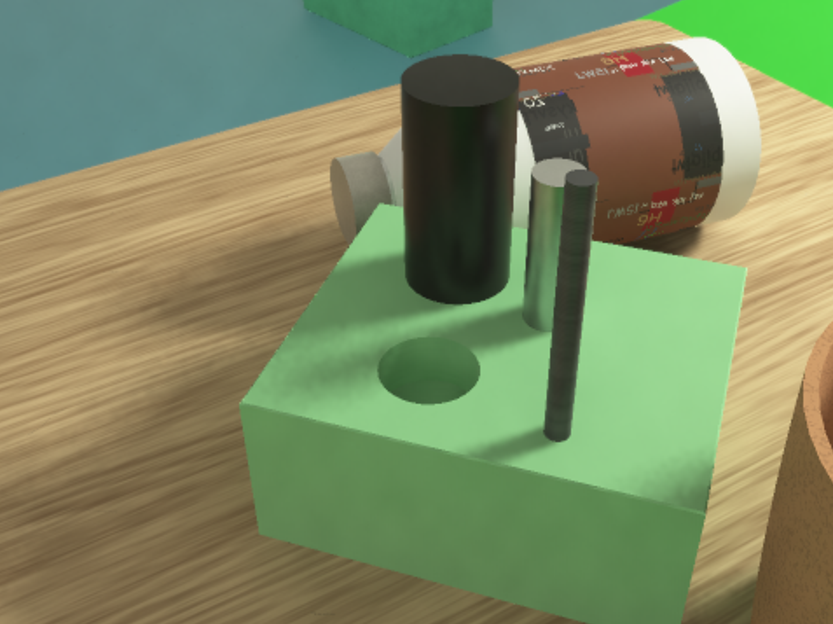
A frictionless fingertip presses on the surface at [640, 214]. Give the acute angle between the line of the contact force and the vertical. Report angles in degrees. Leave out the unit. 79
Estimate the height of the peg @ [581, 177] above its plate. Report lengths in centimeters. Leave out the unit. 6.9
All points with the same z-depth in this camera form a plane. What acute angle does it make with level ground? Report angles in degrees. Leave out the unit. 52
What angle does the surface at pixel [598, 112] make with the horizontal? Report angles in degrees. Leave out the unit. 36
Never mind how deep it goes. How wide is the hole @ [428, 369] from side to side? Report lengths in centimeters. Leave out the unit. 2.6
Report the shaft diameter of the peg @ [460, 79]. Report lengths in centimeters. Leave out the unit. 3.0
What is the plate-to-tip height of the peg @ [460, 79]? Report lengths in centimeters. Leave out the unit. 5.9
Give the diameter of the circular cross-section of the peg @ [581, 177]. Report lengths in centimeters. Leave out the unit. 0.6
